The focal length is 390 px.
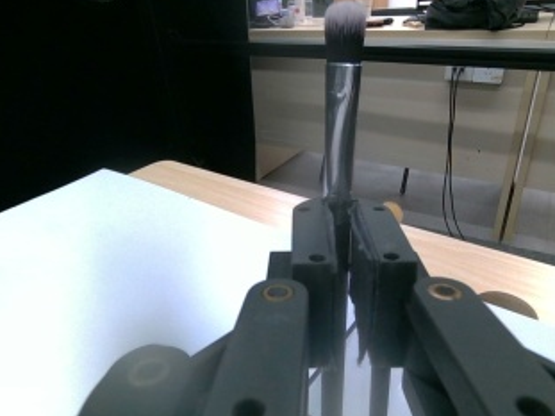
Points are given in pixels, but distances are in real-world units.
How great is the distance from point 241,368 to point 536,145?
143.0 cm

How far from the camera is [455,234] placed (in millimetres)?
1463

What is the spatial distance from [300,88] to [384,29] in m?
0.418

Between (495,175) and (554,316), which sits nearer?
(554,316)

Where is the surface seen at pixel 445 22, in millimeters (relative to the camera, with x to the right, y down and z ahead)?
(515, -569, 1149)

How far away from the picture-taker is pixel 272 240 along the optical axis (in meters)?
0.388

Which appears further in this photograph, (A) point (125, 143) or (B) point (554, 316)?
(A) point (125, 143)

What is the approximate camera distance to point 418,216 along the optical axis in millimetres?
1614

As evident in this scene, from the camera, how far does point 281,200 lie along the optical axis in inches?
19.47

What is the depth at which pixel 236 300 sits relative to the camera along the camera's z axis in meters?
0.317

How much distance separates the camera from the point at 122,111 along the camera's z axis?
55.64 inches

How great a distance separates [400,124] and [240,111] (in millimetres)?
592

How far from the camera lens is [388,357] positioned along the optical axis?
8.2 centimetres

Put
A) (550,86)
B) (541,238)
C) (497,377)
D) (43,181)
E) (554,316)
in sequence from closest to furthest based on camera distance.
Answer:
(497,377), (554,316), (550,86), (43,181), (541,238)

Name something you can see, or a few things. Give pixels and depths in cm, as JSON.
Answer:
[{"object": "makeup brush", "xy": [343, 111], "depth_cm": 8.5}]

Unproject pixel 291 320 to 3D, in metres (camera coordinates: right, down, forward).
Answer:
(0.002, 0.018, 0.063)

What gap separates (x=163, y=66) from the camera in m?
1.429

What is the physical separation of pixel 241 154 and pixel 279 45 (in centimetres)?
43.7
